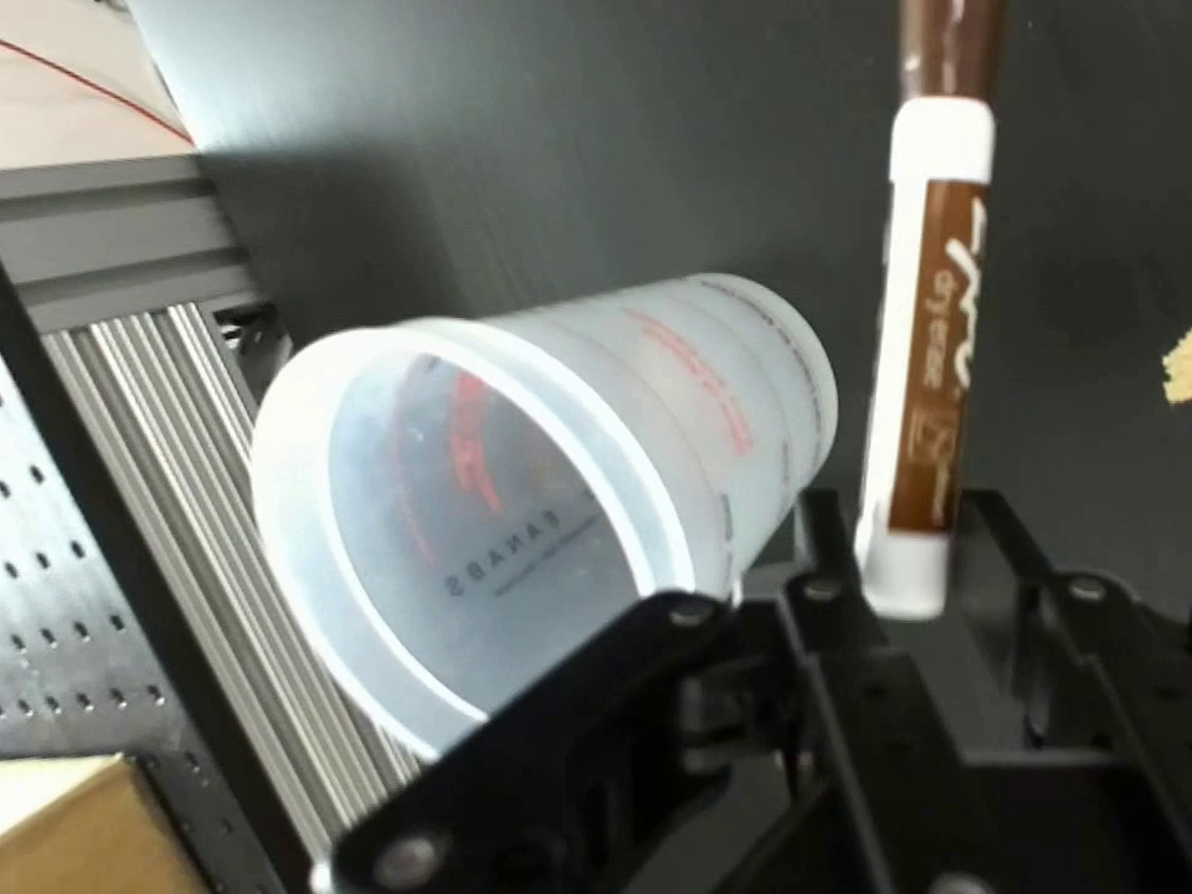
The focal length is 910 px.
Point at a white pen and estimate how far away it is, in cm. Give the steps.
Pixel: (935, 347)
Endpoints: (882, 304), (977, 312)
Apparent span = √((977 - 882)² + (312 - 304)²) = 95 px
True span ≈ 1.6 cm
Distance = focal length · true span / apparent span = 910 · 1.6 / 95 = 15.3 cm
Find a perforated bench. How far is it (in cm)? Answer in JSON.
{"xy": [39, 546], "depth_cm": 29.4}
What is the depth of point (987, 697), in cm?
25.3
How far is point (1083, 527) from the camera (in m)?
0.223
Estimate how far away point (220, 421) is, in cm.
31.4
